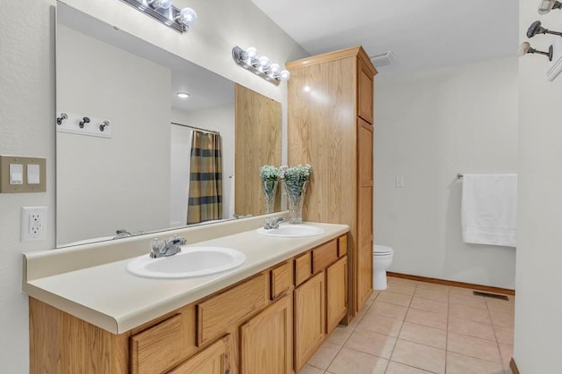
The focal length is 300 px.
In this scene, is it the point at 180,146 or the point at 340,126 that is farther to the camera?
the point at 340,126

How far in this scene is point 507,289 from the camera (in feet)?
9.79

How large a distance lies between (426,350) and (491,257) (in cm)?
160

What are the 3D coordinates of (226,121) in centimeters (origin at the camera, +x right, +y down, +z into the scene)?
(-36, -43, 196)

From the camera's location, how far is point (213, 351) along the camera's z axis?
1.04 meters

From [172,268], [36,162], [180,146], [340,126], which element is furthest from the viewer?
[340,126]

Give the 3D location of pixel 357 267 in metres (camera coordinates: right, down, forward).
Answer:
(0.59, 0.62, 2.32)

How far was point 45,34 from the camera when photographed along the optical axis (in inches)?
42.1

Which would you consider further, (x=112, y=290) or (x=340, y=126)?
(x=340, y=126)

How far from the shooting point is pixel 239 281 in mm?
1148

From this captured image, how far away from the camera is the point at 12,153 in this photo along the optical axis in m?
0.99

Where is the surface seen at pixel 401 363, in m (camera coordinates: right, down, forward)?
(0.74, 1.08, 1.86)

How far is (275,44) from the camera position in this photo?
2432 mm

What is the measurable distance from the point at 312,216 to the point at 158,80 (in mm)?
1483

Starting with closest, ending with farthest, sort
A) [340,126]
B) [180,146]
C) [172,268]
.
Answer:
[172,268]
[180,146]
[340,126]

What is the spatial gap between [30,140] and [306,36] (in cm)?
222

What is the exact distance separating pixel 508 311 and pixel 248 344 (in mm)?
2541

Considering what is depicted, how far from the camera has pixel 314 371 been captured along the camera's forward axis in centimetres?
177

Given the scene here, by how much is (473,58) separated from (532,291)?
245 centimetres

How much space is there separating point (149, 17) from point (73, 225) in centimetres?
100

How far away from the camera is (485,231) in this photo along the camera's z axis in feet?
9.77

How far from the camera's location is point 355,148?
2.25 meters

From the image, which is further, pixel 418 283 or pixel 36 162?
pixel 418 283
